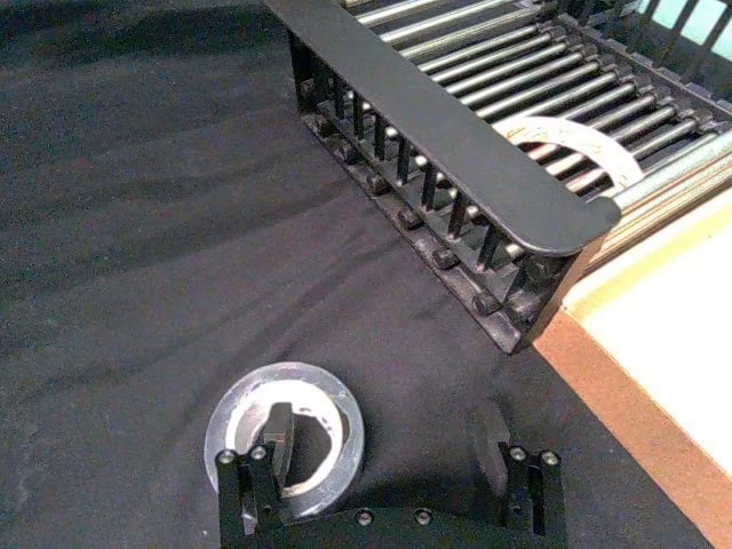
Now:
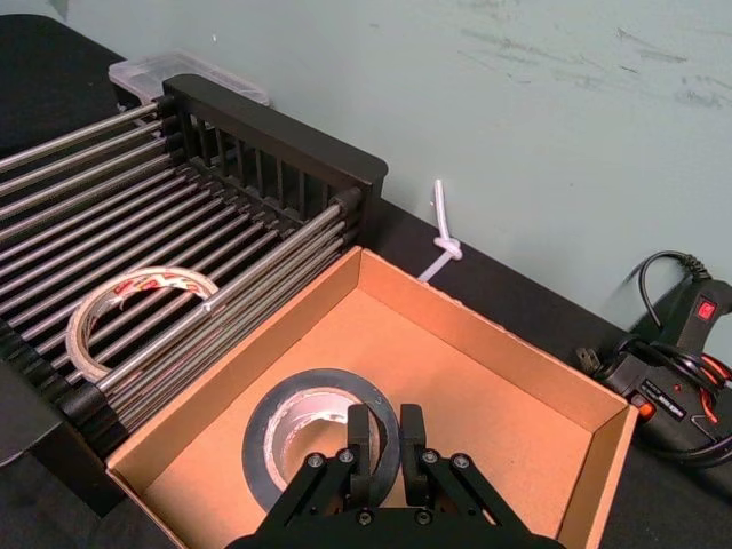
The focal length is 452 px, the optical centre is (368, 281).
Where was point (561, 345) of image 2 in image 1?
out of view
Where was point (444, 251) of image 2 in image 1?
out of view
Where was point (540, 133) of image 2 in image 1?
out of view
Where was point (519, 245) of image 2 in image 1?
out of view
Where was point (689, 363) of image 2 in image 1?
out of view
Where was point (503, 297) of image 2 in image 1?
out of view
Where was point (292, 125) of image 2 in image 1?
out of view
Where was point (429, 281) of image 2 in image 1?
out of view
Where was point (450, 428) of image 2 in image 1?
out of view
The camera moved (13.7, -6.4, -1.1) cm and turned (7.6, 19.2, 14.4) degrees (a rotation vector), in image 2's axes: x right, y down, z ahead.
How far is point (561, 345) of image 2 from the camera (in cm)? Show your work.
Match in image 1: out of view, so can't triangulate
Estimated depth ≈ 32.4 cm
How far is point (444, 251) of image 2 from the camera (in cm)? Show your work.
Match in image 1: out of view, so can't triangulate
Estimated depth ≈ 38.3 cm
